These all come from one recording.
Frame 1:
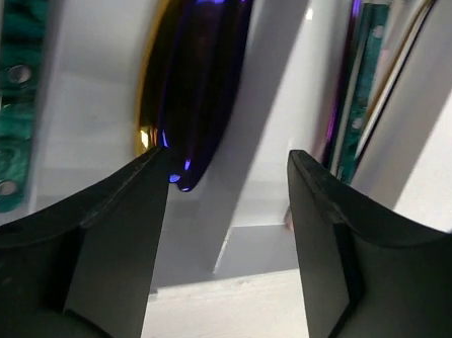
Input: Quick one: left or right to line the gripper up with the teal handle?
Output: Left
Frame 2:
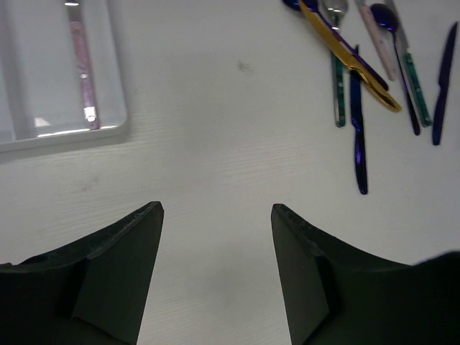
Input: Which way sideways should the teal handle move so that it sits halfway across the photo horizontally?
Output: Left
